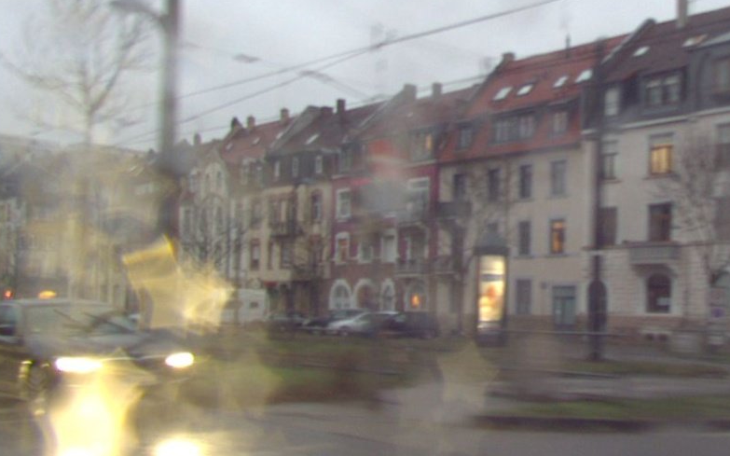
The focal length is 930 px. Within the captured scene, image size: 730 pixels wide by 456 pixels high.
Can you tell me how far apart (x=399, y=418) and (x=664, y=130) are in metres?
39.0

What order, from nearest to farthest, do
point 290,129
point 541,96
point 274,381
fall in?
point 274,381 < point 541,96 < point 290,129

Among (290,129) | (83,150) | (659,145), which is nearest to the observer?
(83,150)

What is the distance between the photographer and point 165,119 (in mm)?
16719

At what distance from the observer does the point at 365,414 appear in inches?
451

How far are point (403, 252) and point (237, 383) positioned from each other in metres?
48.8

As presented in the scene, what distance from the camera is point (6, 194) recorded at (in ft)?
173

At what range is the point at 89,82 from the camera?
2089 cm

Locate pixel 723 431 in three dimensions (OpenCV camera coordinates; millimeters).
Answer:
(3859, 2129, 9519)

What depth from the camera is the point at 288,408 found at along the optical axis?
12120mm

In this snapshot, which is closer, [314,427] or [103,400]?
[314,427]

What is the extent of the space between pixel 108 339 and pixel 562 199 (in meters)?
42.1

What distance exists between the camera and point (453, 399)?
42.5 ft

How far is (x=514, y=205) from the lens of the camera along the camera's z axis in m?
54.5

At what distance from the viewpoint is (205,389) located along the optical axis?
44.1 feet

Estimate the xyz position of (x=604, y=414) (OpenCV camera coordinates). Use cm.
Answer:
(266, 202, 1002)

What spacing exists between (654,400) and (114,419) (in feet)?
22.7

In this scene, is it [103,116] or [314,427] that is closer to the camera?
[314,427]

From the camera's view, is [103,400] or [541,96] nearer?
[103,400]

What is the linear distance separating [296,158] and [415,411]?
63084mm

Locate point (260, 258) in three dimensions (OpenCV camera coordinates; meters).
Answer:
(-8.20, 2.44, 76.95)

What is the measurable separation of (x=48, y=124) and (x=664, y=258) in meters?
32.4

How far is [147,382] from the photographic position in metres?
12.3
